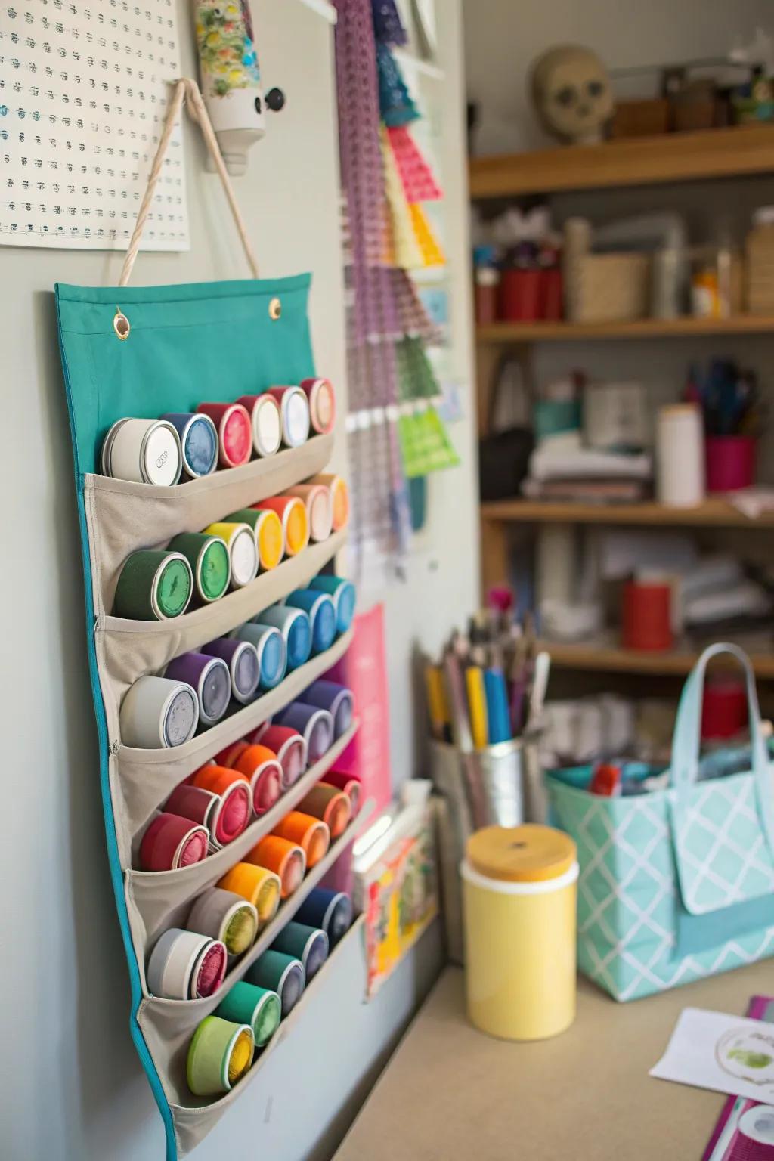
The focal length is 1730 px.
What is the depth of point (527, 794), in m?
1.580
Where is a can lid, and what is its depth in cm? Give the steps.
Position in the image: (521, 852)
Endpoints: (465, 851), (576, 855)
Size in pixels = sqrt((576 - 465)**2 + (855 - 851)**2) = 111 px
Actual size ~ 9.4 cm
Distance = focal length * actual size / size in pixels = 1730 * 9.4 / 111 = 146.5 cm
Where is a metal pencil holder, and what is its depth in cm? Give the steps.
Position in the image: (478, 803)
Endpoints: (450, 957), (499, 743)
Size in pixels = sqrt((499 - 450)**2 + (957 - 743)**2) = 220 px
Actual size ~ 19.8 cm
Distance = focal length * actual size / size in pixels = 1730 * 19.8 / 220 = 155.7 cm
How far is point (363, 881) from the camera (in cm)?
141.2
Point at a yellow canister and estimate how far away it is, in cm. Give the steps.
Position in the image: (521, 930)
Endpoints: (519, 828), (521, 1039)
Size in pixels = sqrt((521 - 519)**2 + (1039 - 828)**2) = 211 px
Actual size ~ 17.7 cm
Distance = focal length * actual size / size in pixels = 1730 * 17.7 / 211 = 145.1 cm
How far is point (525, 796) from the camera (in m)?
1.580
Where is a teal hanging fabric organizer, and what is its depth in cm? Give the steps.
Position in the image: (129, 519)
Endpoints: (178, 1153), (186, 80)
Size in pixels = sqrt((186 - 178)**2 + (1153 - 80)**2) = 1073 px
Actual size ~ 69.5 cm
Distance = focal length * actual size / size in pixels = 1730 * 69.5 / 1073 = 112.1 cm
